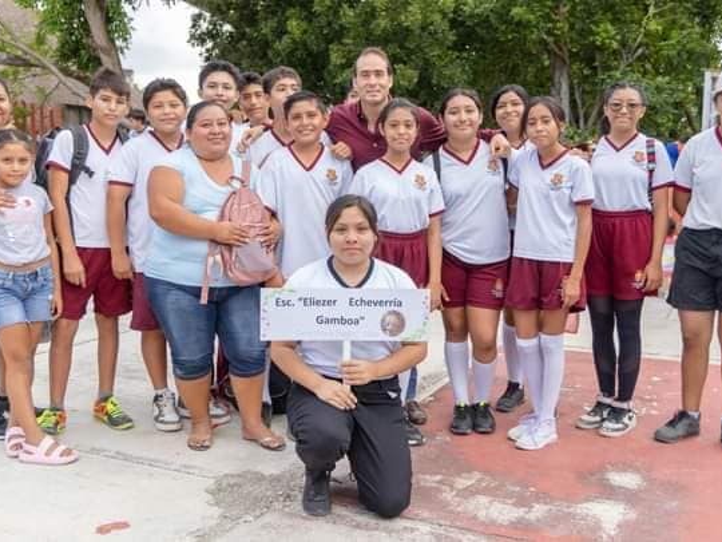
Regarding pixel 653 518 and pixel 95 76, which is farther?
pixel 95 76

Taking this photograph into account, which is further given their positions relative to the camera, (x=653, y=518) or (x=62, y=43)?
(x=62, y=43)

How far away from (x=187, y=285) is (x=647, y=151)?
2.38 metres

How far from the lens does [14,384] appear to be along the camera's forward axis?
386 cm

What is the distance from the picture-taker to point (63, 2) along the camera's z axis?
14262 millimetres

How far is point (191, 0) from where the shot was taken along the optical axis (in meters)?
13.7

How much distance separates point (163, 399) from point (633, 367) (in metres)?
2.50

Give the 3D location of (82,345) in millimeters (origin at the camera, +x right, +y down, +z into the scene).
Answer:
(-2115, 568, 6213)

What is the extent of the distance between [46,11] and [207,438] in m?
12.9

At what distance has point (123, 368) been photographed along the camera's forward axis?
5.56 meters

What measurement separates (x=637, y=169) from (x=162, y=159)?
2.35m

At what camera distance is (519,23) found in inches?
479

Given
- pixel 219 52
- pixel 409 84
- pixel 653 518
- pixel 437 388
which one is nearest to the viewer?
pixel 653 518

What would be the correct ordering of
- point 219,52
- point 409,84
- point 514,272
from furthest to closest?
point 219,52 > point 409,84 > point 514,272

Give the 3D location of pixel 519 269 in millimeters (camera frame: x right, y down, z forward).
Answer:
(791, -7, 4068)

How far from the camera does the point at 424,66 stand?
481 inches

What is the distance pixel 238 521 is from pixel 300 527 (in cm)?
25

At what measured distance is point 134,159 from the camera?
13.2 ft

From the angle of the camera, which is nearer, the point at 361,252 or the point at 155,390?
the point at 361,252

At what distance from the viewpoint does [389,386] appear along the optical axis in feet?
11.6

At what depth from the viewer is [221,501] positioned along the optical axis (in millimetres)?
3425

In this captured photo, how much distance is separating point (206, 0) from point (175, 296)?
34.8 feet

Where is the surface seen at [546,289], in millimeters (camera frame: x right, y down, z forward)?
(917, 93, 4036)
